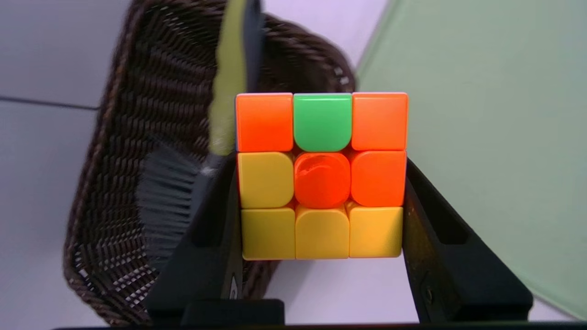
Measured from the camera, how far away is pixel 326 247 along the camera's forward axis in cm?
10.9

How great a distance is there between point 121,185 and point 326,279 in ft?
0.74

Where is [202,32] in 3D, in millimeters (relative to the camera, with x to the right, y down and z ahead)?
(-79, -119, 260)

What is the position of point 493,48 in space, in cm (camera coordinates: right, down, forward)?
(15.9, -9.3, 23.1)

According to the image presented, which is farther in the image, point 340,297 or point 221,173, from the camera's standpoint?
point 340,297

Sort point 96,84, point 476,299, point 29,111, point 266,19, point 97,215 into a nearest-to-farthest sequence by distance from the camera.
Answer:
point 476,299
point 266,19
point 29,111
point 96,84
point 97,215

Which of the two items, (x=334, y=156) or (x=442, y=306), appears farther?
(x=334, y=156)

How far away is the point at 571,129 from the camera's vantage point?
0.21 meters

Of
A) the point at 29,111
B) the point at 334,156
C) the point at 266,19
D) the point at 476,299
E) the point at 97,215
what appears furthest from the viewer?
the point at 97,215

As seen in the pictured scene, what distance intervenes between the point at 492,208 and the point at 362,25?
0.19 m

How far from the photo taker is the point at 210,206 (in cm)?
9.8

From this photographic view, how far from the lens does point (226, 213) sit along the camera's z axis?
0.314ft

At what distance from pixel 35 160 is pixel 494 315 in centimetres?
30.3

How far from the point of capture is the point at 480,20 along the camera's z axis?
0.765ft

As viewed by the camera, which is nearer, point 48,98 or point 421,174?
point 421,174

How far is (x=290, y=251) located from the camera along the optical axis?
110mm

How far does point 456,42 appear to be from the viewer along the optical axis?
0.24 m

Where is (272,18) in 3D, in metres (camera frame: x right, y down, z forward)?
(-0.013, -0.096, 0.191)

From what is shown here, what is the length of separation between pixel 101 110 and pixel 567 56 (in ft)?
1.21

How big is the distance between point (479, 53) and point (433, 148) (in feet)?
0.27

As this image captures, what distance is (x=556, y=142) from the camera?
0.22m

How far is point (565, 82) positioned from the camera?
0.21 meters

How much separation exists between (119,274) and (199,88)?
0.21 metres
